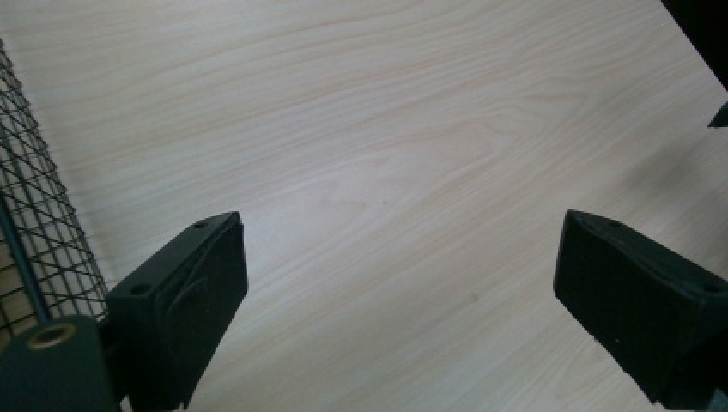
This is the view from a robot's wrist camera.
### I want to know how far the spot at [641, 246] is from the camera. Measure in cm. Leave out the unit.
7.4

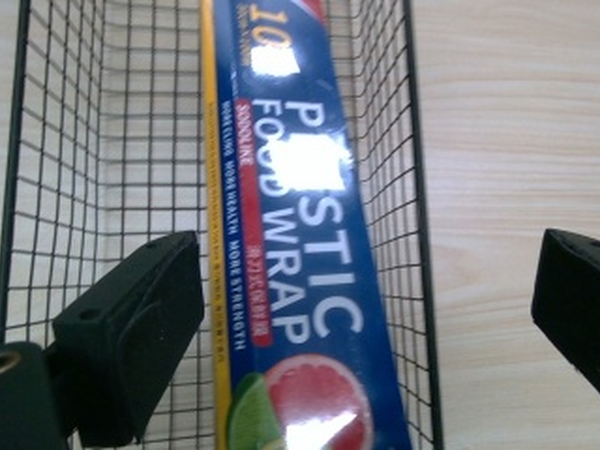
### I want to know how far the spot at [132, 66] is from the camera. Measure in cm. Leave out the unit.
22.7

